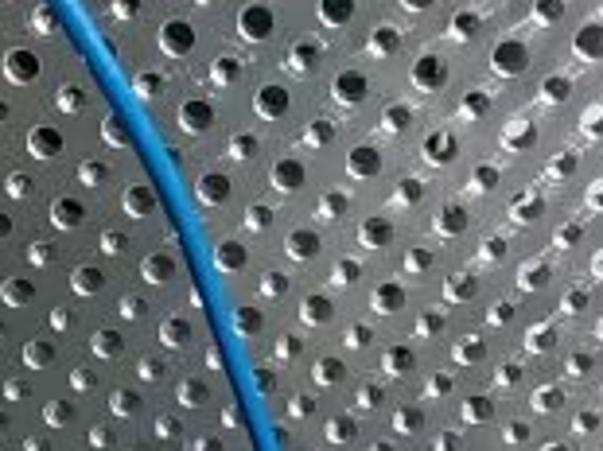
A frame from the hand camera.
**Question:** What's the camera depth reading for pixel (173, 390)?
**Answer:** roughly 0.334 m

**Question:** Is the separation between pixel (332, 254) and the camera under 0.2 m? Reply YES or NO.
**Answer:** NO

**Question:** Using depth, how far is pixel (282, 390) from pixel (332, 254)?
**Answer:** roughly 0.045 m

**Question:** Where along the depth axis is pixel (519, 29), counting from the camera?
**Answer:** roughly 0.293 m

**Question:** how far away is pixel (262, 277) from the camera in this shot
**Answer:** roughly 0.320 m

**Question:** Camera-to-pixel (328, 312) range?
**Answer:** roughly 0.327 m

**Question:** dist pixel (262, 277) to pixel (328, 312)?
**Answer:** roughly 0.022 m

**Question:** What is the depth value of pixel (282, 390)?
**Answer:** roughly 0.334 m

